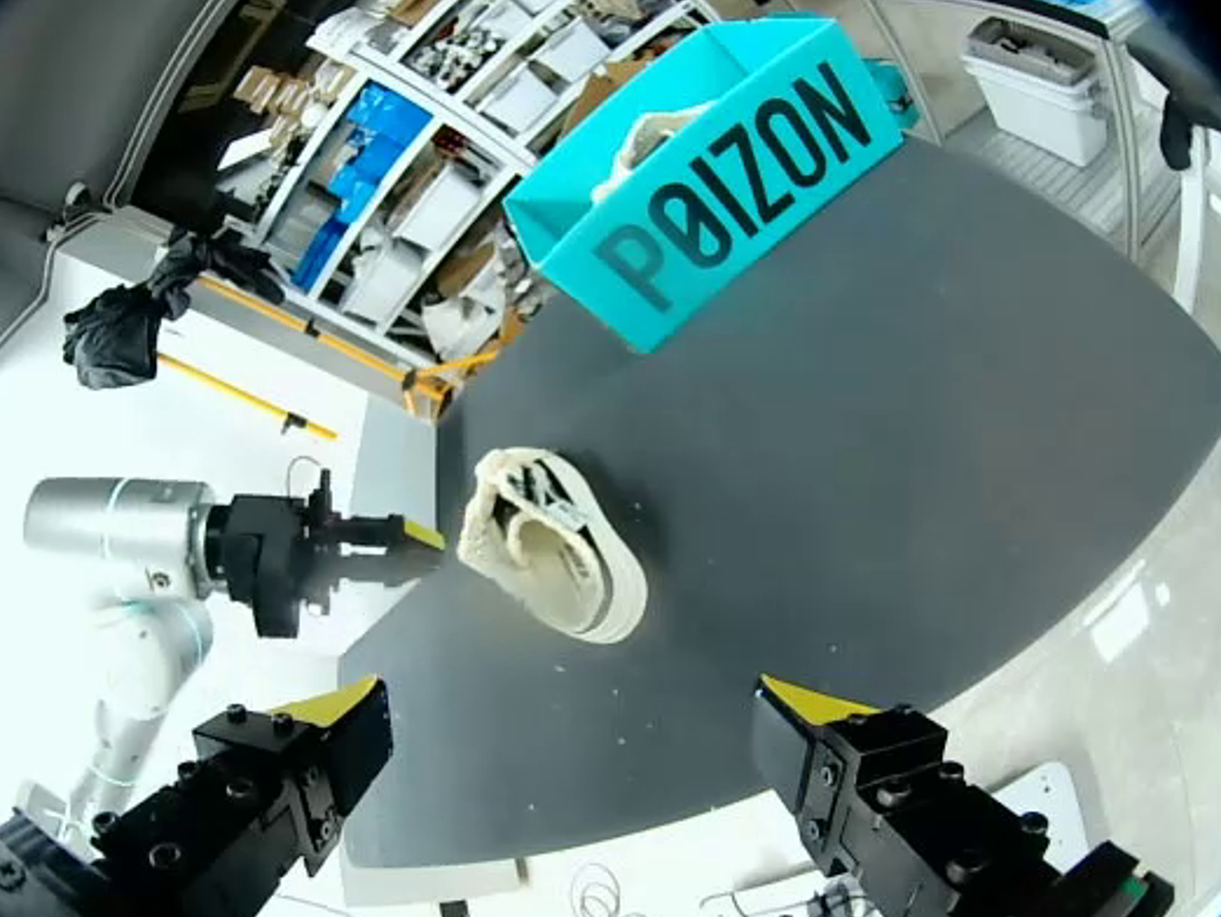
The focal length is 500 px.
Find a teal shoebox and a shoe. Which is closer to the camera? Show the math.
Teal shoebox: at (796, 125), depth ≈ 30.7 cm
Shoe: at (536, 532), depth ≈ 41.7 cm
Compare the depths: 30.7 < 41.7
Closer to the camera: teal shoebox
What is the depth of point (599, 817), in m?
0.345
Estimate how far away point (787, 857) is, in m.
0.790
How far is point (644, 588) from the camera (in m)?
0.390
